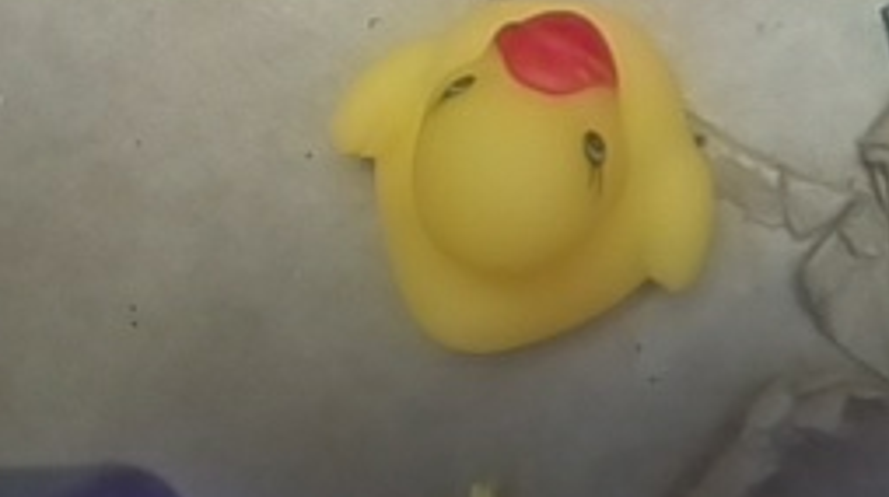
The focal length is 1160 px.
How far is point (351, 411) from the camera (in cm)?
11.8
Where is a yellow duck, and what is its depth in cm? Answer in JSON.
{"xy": [523, 134], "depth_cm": 9.4}
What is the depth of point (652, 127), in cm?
10.5
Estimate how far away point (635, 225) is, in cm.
10.5
